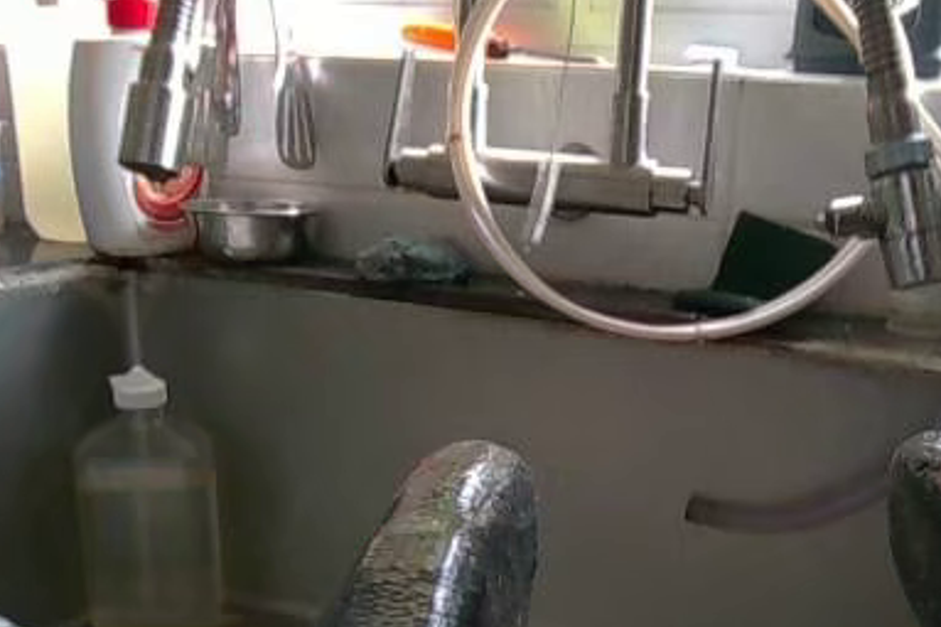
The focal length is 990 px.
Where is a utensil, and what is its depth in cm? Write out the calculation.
Position in the image: (242, 232)
Endpoints: (196, 231), (300, 234)
Apparent size = sqrt((300 - 196)^2 + (234 - 231)^2) = 104 px
True size: about 6.6 cm
Distance from the camera = focal length * true size / apparent size = 990 * 6.6 / 104 = 62.8 cm
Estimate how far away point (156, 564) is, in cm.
58.8
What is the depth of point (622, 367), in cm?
52.5
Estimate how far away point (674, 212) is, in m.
0.521
